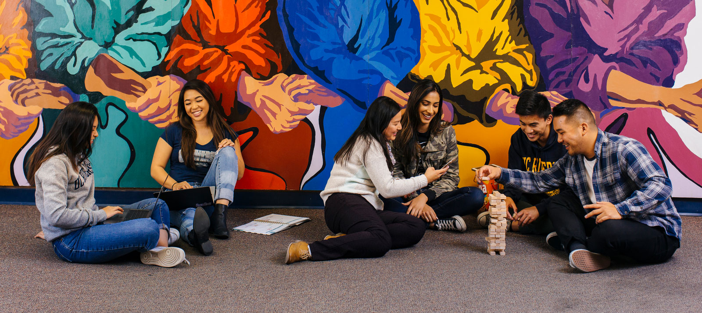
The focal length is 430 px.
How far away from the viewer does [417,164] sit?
9.74 ft

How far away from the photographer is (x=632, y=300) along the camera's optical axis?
5.45 feet

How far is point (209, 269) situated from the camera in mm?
2035

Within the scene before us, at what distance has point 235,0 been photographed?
3.43 metres

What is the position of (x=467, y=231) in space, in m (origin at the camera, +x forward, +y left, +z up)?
(2.82, -0.76, -0.49)

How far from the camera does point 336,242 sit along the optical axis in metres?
2.13

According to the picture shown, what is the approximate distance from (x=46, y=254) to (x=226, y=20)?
209cm

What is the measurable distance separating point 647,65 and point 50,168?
384 cm

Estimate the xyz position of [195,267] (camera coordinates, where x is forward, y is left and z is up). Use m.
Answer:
(2.06, 0.74, -0.53)

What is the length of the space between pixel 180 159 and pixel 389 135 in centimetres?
151

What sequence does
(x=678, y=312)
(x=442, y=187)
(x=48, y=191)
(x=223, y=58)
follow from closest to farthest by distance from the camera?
(x=678, y=312) → (x=48, y=191) → (x=442, y=187) → (x=223, y=58)

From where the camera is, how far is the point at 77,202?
2.00 metres

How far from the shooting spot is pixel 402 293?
173 cm

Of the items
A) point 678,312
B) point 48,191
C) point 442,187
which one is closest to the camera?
point 678,312

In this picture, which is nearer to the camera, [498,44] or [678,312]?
[678,312]

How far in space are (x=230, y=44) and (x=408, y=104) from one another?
155 cm

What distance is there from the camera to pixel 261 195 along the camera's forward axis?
3.54 meters

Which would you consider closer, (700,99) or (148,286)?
(148,286)

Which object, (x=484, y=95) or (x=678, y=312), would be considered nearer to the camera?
(x=678, y=312)

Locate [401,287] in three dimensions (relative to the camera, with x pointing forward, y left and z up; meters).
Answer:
(1.80, -0.21, -0.55)

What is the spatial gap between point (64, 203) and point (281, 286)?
102cm

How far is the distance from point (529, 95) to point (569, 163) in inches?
21.4

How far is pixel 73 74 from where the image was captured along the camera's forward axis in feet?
11.6
